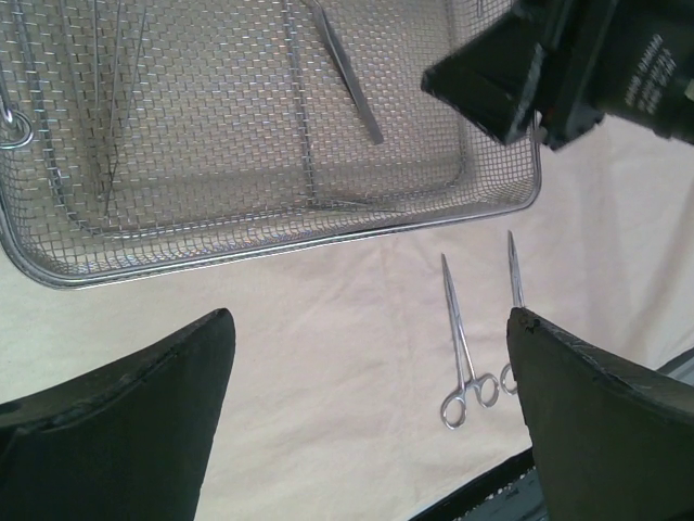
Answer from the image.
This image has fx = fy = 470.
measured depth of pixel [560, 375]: 104 mm
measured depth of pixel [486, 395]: 438 mm
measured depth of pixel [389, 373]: 382 mm
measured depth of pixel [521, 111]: 229 mm
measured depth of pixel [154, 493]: 97 mm
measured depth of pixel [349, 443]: 367 mm
